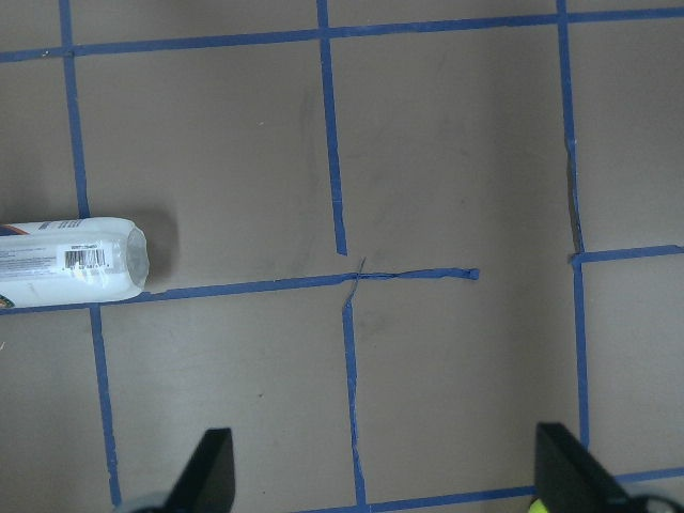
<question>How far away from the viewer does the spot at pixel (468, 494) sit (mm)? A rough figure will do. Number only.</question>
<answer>509</answer>
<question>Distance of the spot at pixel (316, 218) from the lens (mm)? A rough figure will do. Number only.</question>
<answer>484</answer>
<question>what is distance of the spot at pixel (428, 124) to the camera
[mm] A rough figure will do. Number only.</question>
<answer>484</answer>
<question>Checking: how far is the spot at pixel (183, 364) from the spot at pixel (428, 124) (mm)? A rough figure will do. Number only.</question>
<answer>335</answer>
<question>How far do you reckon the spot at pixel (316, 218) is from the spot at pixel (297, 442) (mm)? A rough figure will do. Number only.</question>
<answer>225</answer>
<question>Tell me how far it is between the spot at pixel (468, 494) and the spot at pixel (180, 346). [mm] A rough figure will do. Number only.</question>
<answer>329</answer>
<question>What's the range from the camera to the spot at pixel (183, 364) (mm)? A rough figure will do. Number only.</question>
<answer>486</answer>
